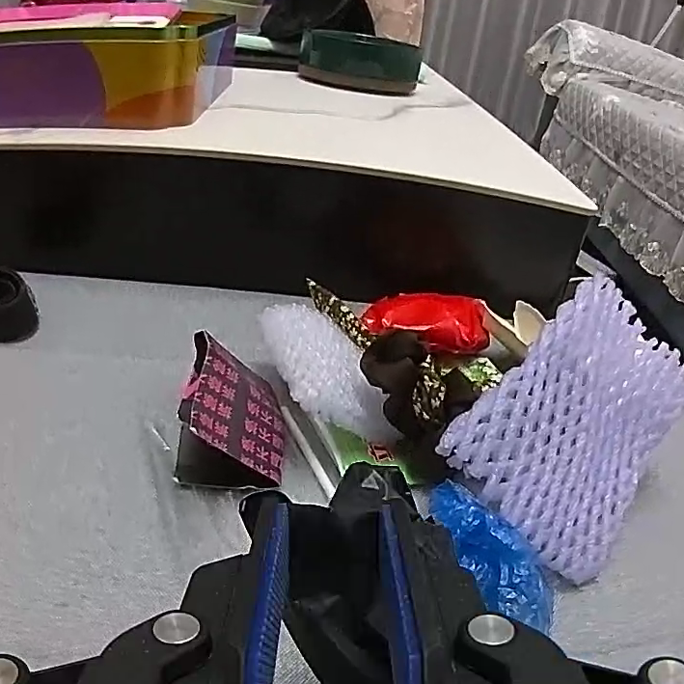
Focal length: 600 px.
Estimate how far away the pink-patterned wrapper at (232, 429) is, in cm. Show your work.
Physical span ≈ 6.6 cm
Edge pixels: (229, 489), (236, 356)
Apparent span = √((236 − 229)² + (489 − 356)²) = 133 px
Distance = focal length × physical span ÷ apparent span = 600 × 6.6 ÷ 133 = 29.8 cm
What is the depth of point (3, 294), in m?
0.343
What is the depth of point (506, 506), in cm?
24.0
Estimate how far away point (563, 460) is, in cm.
25.7
